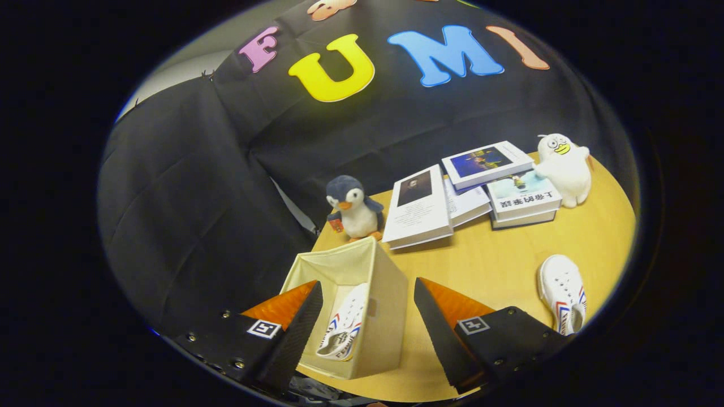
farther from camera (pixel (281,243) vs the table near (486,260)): pixel (281,243)
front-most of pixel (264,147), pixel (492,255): pixel (492,255)
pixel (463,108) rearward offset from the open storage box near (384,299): 10.8 inches
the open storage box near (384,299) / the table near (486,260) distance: 9.4 inches
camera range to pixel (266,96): 26.2 inches
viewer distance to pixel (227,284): 25.4 inches
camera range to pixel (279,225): 38.3 inches
